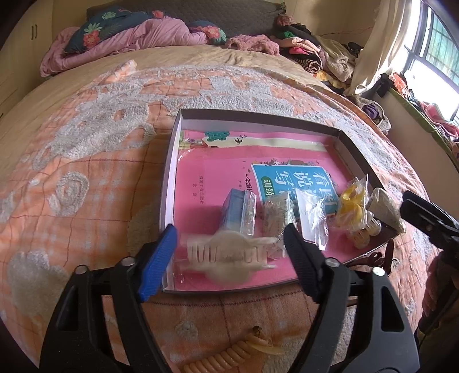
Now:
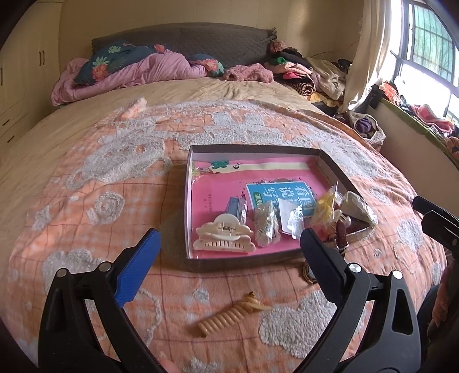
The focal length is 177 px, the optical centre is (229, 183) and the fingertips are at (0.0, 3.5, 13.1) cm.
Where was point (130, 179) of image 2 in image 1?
[100, 154]
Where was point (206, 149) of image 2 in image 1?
[200, 115]
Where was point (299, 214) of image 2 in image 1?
[321, 213]
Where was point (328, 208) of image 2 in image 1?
[358, 208]
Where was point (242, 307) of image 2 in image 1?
[242, 349]
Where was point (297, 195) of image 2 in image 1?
[316, 185]
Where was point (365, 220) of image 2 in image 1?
[394, 226]
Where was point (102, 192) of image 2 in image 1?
[64, 172]
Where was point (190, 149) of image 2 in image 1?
[178, 114]
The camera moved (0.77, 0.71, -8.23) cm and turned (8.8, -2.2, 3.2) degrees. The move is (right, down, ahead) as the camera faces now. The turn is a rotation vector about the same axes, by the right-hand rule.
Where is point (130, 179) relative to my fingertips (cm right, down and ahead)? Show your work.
Same point in image 1: (100, 154)
Lens distortion: too large to triangulate
Depth ≈ 27.9 cm
Right of the camera ≈ -17.4 cm
Down from the camera ≈ -0.6 cm
From the fingertips = (right, down, depth) - fingertips = (-17.4, -0.6, 27.9) - (0.0, 3.5, 13.1) = (-17.4, -4.1, 14.8) cm
If I closed now, would that point be between the fingertips? no
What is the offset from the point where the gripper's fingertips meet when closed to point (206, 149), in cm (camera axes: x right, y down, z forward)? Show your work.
Same point in image 1: (200, 115)
Lens distortion: small
With the camera's turn undone = (200, 115) rotated by (-8.8, 2.2, -3.2) degrees = (205, 146)
Parallax in y = 146 - 149 = -3 px, too small to triangulate
Depth ≈ 33.6 cm
Right of the camera = (x - centre x) · depth / focal length = (206 - 229) · 33.6 / 177 = -4.4 cm
Down from the camera = (y - centre y) · depth / focal length = (149 - 183) · 33.6 / 177 = -6.5 cm
From the fingertips = (right, down, depth) - fingertips = (-4.4, -6.5, 33.6) - (0.0, 3.5, 13.1) = (-4.4, -10.0, 20.5) cm
If I closed now, would that point be between the fingertips? no
